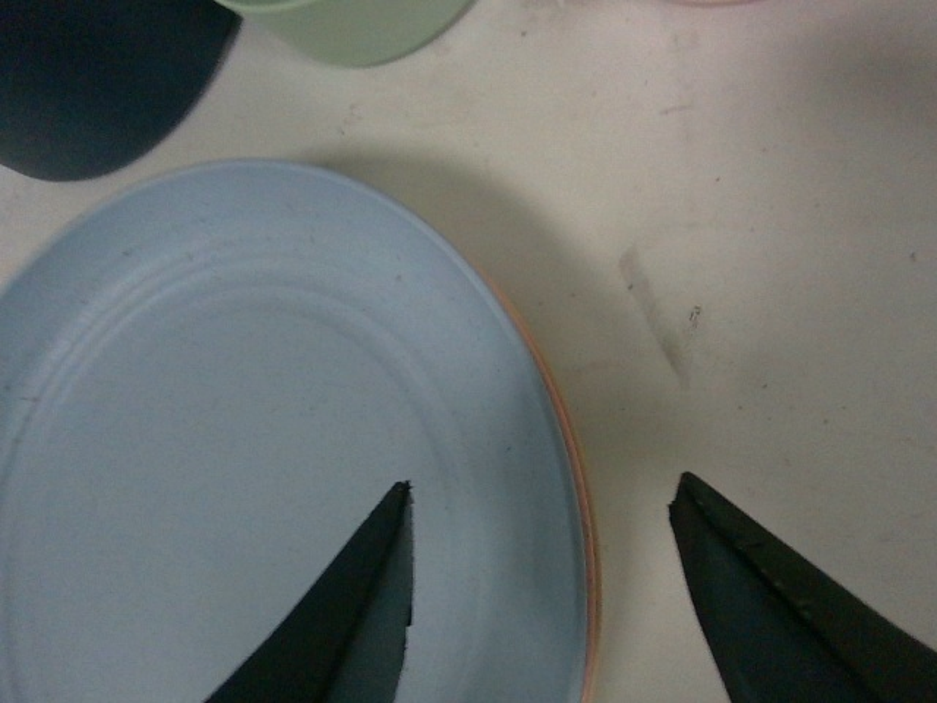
> How much reach is still needed along the approach axis to get level with the light blue plate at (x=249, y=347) in m? A rough figure will do.
0.09
> Sideways adjustment for the light blue plate in m? A rough figure will do.
left by 0.08
